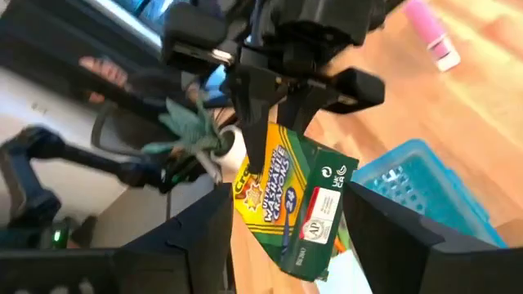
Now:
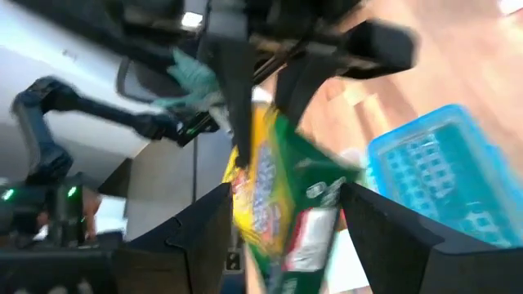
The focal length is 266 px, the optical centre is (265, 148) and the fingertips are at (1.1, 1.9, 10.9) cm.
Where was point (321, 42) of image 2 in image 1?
[317, 79]
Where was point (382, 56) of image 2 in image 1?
[361, 93]
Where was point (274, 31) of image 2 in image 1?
[286, 69]
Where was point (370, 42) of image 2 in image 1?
[353, 82]
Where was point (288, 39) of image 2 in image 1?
[291, 77]
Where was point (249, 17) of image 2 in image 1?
[269, 58]
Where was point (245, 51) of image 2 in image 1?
[270, 78]
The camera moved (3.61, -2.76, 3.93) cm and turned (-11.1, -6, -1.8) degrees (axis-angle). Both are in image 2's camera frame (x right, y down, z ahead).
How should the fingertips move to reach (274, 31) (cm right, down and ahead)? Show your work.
Match in image 1: (286, 69)
Lens distortion: small
With the camera's turn undone = (286, 69) rotated by (11.1, 6, 1.8) degrees = (321, 8)
Disparity in x = 321 − 274 = 47 px
Pixels from centre = 321 − 265 = 56 px
Depth = (focal length × move right − pixels from centre × move ahead) / disparity = (266 × 3.61 − 56 × 3.93) / 47 = (960.26 − 220.08) / 47 = 740.18 / 47 = 15.7 cm
Right of the camera = (x − centre x) × depth / focal length = (274 − 265) × 15.7 / 266 = 0.5 cm
Down from the camera = (y − centre y) × depth / focal length = (31 − 148) × 15.7 / 266 = -6.9 cm
From the fingertips = (right, down, depth) − fingertips = (0.5, -6.9, 15.7) − (1.1, 1.9, 10.9) = (-0.6, -8.8, 4.8) cm
If I closed now, would that point be between the fingertips? no
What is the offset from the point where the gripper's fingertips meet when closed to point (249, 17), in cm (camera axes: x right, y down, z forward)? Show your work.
Match in image 1: (269, 58)
Lens distortion: small
With the camera's turn undone = (269, 58) rotated by (11.1, 6, 1.8) degrees = (303, -5)
Disparity in x = 303 − 249 = 54 px
Pixels from centre = 303 − 265 = 38 px
Depth = (focal length × move right − pixels from centre × move ahead) / disparity = (266 × 3.61 − 38 × 3.93) / 54 = (960.26 − 149.34) / 54 = 810.92 / 54 = 15.0 cm
Right of the camera = (x − centre x) × depth / focal length = (249 − 265) × 15.0 / 266 = -0.9 cm
Down from the camera = (y − centre y) × depth / focal length = (17 − 148) × 15.0 / 266 = -7.4 cm
From the fingertips = (right, down, depth) − fingertips = (-0.9, -7.4, 15.0) − (1.1, 1.9, 10.9) = (-2.0, -9.3, 4.1) cm
If I closed now, would that point be between the fingertips? no
